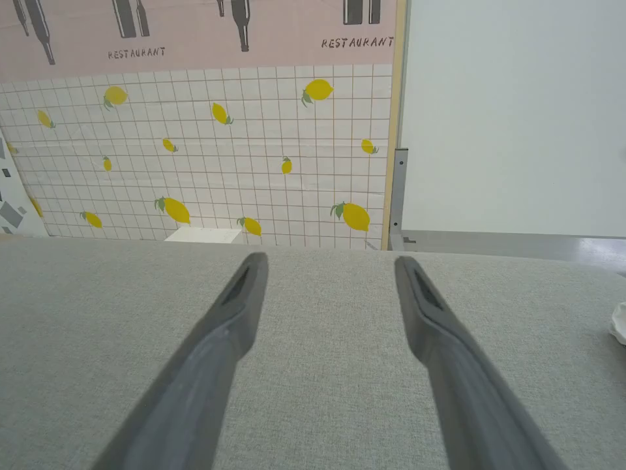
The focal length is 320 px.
**Question:** Depth to the spot at (190,313), please.
(a) 0.344 m (b) 0.114 m (c) 0.198 m
**Answer:** a

**Question:** Depth to the spot at (283,434), please.
(a) 0.112 m (b) 0.055 m (c) 0.225 m (d) 0.027 m
**Answer:** c

**Question:** Depth to the spot at (435,44), please.
(a) 0.880 m (b) 0.493 m (c) 0.276 m (d) 0.155 m
**Answer:** a

